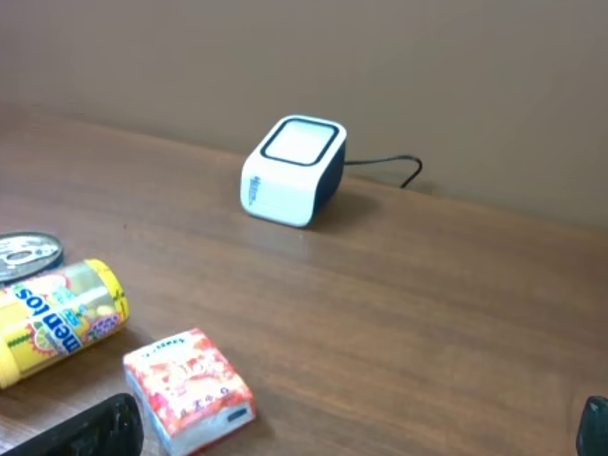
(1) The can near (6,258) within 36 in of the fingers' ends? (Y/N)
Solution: Y
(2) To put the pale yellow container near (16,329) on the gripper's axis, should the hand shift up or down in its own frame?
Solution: down
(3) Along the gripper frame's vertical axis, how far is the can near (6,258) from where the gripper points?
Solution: down 0.081 m
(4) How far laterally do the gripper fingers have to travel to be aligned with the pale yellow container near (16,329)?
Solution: left 0.208 m
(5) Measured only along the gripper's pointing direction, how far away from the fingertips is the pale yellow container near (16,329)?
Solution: around 0.152 m
